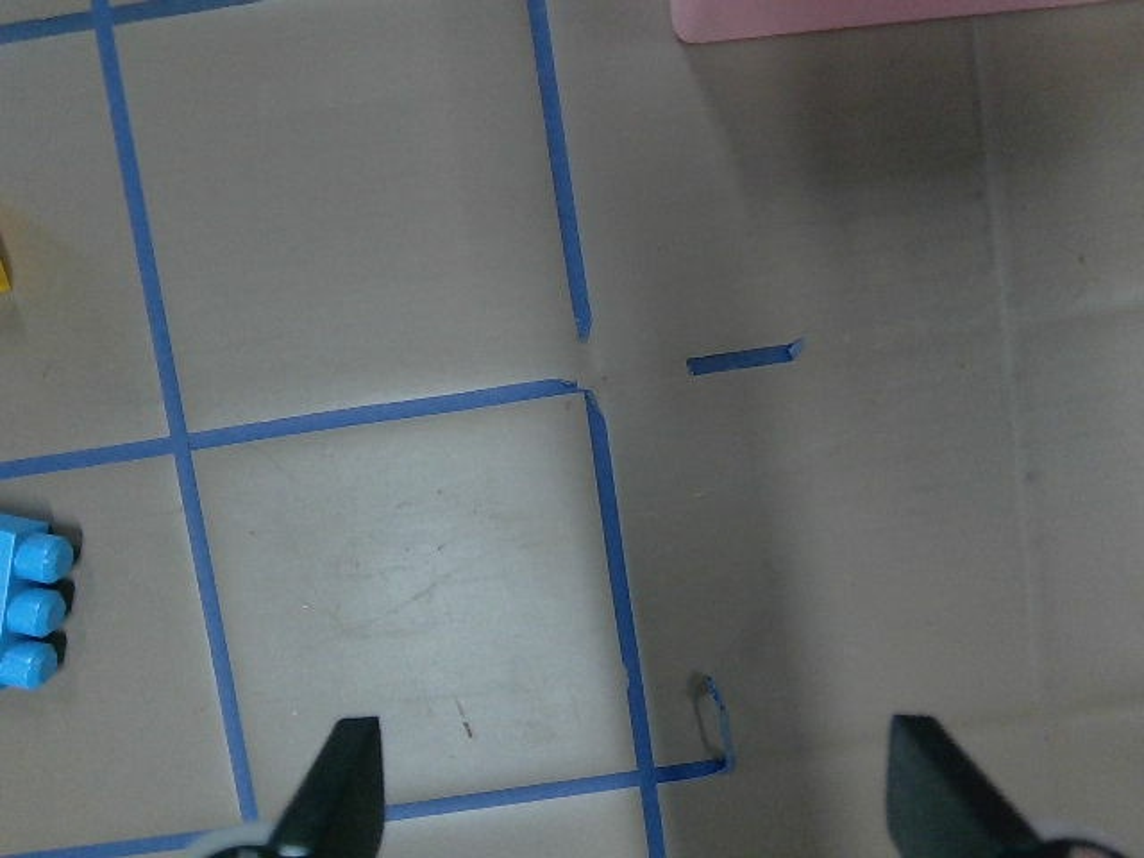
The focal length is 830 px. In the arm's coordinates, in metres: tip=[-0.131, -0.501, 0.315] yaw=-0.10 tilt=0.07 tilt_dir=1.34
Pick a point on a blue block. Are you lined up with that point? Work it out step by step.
Blue block: pixel (38, 558)
Where the gripper would land: (598, 507)
Offset right in the image ≈ -0.310 m
Offset up in the image ≈ -0.017 m
Image right, in the arm's axes = (cos(yaw), sin(yaw)) = (cos(-0.10), sin(-0.10)) = (0.995, -0.100)
Image up, in the arm's axes = (-sin(yaw), cos(yaw)) = (0.100, 0.995)
Move = offset right · image right + offset up · image up = -0.310 · (0.995, -0.100) + (-0.017) · (0.100, 0.995) = (-0.310, 0.014) m
Target = tip + move = (-0.131, -0.501) + (-0.310, 0.014) = (-0.441, -0.487) m
Distance to move = √((-0.310)² + 0.014²) = 0.310 m
Lined up (within 0.02 m)? 0.310 ≥ 0.02, so no
